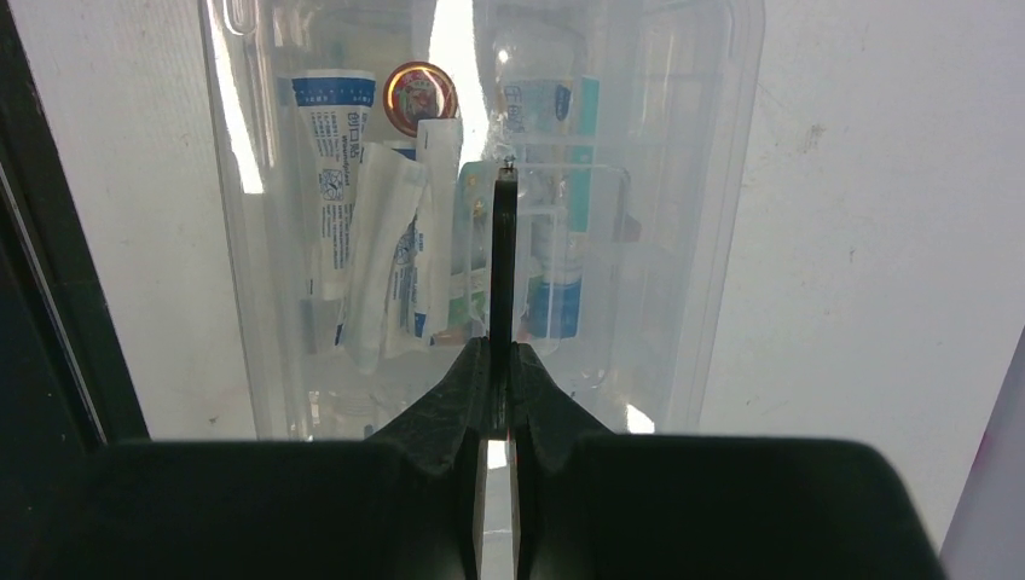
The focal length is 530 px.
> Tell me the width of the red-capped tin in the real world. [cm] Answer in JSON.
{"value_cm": 2.5}
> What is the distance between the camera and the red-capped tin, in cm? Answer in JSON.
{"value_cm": 18.2}
